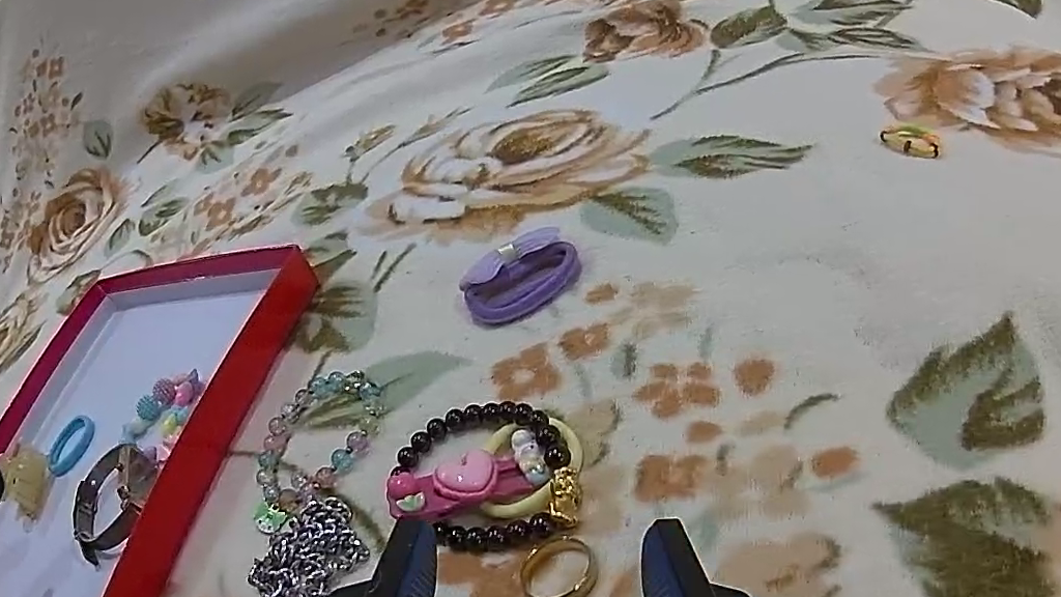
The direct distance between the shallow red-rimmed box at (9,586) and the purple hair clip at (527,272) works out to 337 millimeters.
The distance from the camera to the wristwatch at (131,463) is 257 millimeters.
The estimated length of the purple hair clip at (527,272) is 50 millimeters.
